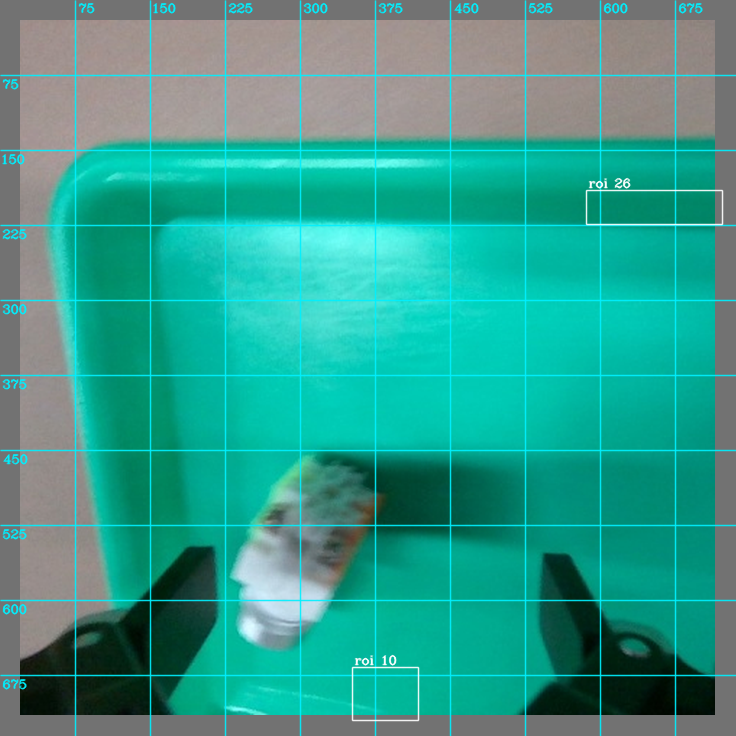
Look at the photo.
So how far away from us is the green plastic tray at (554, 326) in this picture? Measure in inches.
about 6.5 inches
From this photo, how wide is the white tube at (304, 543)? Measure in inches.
about 1.2 inches
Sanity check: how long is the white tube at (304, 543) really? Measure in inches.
about 2.6 inches
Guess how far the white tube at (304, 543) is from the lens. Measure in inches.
about 6.5 inches
